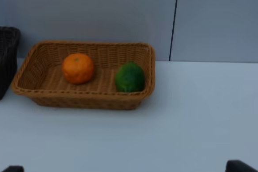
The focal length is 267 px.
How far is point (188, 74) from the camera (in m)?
0.656
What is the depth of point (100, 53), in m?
0.661
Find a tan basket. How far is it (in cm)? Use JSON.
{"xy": [85, 99], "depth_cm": 54.0}
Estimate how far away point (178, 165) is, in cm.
46.9
